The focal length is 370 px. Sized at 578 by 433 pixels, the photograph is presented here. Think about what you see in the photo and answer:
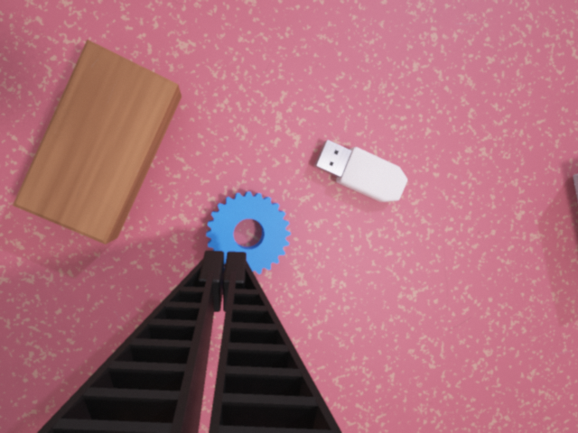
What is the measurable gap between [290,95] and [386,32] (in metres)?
0.051

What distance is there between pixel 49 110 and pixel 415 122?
6.13 inches

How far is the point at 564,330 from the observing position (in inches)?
7.78

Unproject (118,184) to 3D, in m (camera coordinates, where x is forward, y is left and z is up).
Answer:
(0.129, 0.061, 0.011)

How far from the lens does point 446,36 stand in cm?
17.4

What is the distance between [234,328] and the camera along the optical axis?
0.322 feet

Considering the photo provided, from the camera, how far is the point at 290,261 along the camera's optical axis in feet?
0.544

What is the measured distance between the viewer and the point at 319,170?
166 millimetres

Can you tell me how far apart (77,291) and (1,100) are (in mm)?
82

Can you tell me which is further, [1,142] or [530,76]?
[530,76]

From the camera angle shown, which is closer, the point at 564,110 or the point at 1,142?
the point at 1,142

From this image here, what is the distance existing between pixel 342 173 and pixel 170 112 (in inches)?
2.96

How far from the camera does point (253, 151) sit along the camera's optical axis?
159 mm

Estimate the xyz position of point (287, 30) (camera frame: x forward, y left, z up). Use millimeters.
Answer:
(159, 1, 79)

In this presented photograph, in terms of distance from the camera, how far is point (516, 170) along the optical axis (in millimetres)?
186

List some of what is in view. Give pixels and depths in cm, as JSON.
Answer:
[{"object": "USB stick", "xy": [362, 171], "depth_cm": 16.2}, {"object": "block", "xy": [98, 144], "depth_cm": 12.7}, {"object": "gear", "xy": [257, 213], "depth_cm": 15.4}]

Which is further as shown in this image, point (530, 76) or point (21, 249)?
point (530, 76)

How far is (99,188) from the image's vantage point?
0.128 meters
